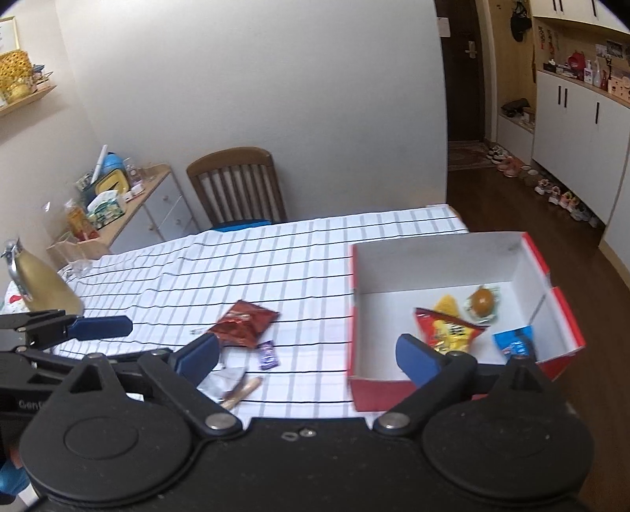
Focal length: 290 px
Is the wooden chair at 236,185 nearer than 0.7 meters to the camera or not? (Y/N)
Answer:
N
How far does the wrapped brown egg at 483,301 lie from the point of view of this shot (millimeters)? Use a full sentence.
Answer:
Along the camera's viewing axis, the wrapped brown egg at 483,301 is 378 millimeters out.
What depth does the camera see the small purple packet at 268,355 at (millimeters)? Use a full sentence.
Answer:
The depth of the small purple packet at 268,355 is 424 millimeters.
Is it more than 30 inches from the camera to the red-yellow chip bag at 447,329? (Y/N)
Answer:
N
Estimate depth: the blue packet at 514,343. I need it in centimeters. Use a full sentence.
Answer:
Measured from the camera, the blue packet at 514,343 is 30.5 centimeters away.
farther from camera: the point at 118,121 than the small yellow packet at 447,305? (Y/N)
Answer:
Y
